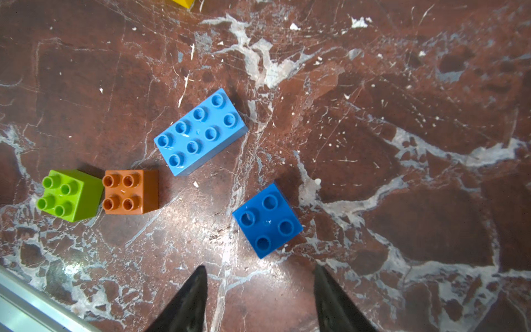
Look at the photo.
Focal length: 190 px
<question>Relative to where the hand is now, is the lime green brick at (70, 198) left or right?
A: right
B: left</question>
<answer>B</answer>
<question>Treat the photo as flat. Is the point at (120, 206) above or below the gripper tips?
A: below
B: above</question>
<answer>B</answer>
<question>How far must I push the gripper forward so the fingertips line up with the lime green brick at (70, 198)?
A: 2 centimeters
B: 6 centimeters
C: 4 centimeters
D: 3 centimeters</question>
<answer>B</answer>
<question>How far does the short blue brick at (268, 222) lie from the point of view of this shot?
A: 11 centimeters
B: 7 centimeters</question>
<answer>A</answer>
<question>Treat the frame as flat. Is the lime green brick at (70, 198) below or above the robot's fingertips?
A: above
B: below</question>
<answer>A</answer>
